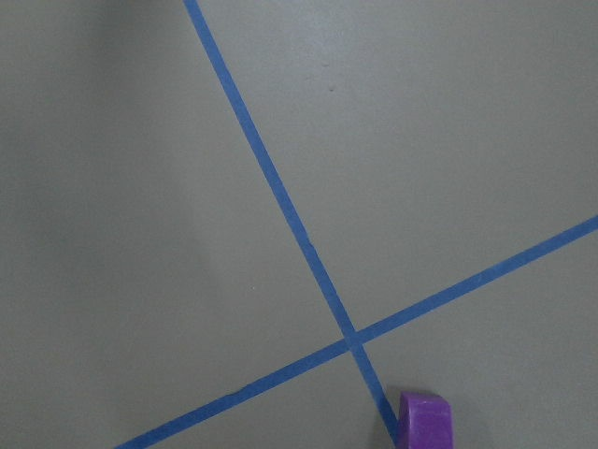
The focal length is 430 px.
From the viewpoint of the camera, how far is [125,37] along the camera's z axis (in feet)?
1.16

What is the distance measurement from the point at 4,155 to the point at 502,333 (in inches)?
16.23

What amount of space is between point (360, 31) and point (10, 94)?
0.944 feet

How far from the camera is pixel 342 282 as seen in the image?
0.34 m

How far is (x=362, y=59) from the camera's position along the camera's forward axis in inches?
13.96

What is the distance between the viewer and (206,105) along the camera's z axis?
13.73 inches

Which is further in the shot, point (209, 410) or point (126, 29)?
point (126, 29)

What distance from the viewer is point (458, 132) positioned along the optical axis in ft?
1.15

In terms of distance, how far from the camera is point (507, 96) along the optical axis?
35.3 centimetres

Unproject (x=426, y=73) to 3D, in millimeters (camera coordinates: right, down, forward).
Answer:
(104, -125, 354)

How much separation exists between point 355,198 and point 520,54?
18.4 cm

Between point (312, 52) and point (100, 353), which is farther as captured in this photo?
point (312, 52)

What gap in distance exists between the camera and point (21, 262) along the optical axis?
33.4 centimetres

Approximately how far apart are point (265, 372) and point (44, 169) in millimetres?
234

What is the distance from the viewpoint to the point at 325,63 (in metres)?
0.35

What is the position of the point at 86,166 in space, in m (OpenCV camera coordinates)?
(-0.168, -0.047, 0.342)

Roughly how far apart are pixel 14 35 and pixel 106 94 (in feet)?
0.31

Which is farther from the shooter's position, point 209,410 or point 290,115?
point 290,115

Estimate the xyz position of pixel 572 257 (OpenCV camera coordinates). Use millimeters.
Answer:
(213, 24, 339)

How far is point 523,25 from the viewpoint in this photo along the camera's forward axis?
1.181 ft

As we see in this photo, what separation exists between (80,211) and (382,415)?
27.8cm
